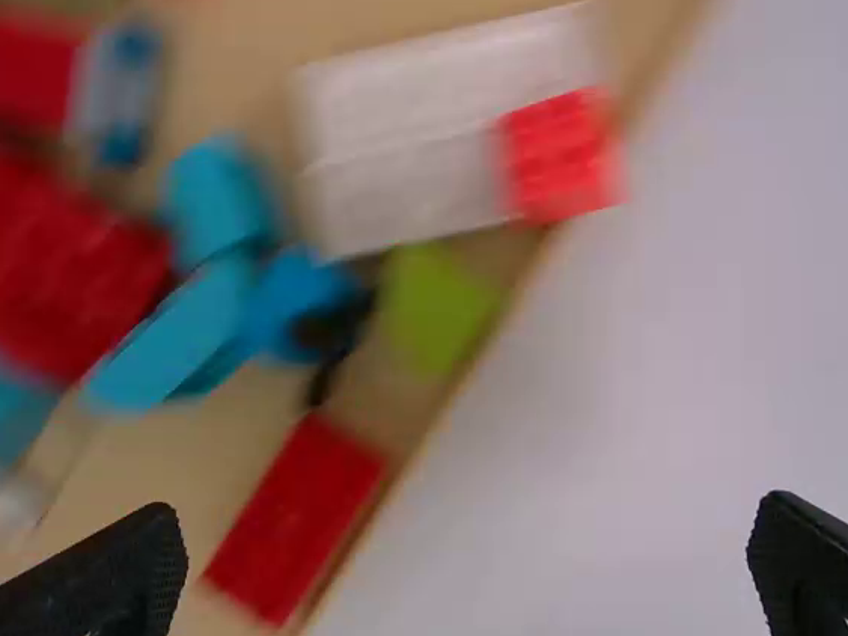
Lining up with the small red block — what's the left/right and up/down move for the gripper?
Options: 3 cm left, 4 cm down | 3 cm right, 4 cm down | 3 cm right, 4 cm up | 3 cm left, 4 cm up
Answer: 3 cm right, 4 cm up
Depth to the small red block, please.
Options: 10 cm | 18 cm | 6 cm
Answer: 18 cm
